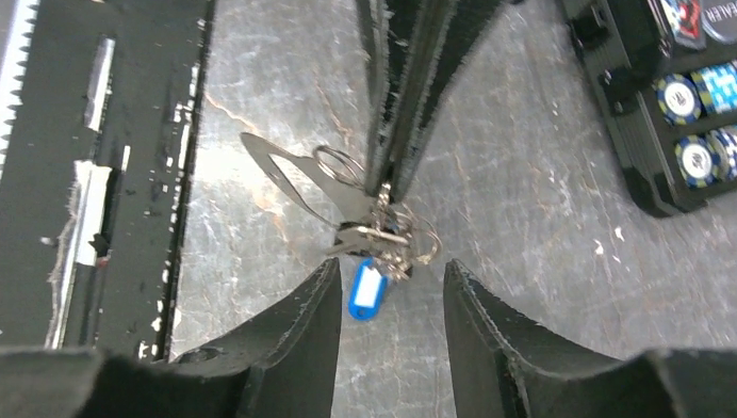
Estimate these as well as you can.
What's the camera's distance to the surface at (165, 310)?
32.6 centimeters
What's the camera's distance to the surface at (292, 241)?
34.5 centimeters
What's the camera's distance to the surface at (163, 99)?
35.0 centimeters
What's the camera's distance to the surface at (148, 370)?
4.0 centimeters
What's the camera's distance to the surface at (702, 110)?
35.4 centimeters
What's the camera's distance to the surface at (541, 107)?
39.3 centimeters
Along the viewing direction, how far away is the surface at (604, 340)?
36.3 centimeters
